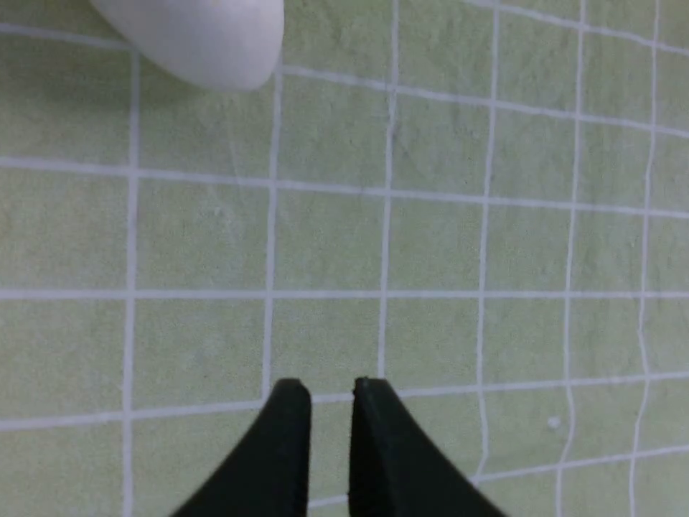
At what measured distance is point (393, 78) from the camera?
0.252 m

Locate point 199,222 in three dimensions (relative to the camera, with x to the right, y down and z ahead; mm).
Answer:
(-49, -12, 219)

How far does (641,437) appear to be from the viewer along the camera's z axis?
324 mm

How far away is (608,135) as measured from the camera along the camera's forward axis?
12.08 inches

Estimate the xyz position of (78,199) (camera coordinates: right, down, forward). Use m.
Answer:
(-0.083, -0.019, 0.201)

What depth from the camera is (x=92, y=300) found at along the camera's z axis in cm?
20.4

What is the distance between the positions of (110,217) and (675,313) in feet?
0.902

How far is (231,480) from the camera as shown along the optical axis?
81mm

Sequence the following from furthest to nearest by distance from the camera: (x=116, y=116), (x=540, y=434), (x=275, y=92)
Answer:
(x=540, y=434) > (x=275, y=92) > (x=116, y=116)

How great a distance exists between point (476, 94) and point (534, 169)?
0.143 ft

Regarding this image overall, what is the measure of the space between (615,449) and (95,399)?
0.241 metres

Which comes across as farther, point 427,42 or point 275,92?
point 427,42

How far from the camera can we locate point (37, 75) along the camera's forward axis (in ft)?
0.638

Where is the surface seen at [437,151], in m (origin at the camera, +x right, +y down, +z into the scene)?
(0.037, -0.043, 0.263)

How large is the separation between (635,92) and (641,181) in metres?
0.042

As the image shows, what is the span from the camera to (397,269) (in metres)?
0.257

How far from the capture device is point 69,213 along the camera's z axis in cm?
20.0

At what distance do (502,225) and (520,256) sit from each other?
0.056ft

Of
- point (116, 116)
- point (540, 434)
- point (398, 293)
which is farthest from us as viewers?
point (540, 434)

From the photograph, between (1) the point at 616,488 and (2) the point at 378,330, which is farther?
(1) the point at 616,488

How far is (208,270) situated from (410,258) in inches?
3.25

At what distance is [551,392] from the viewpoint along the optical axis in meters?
0.295

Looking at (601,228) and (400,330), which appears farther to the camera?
(601,228)
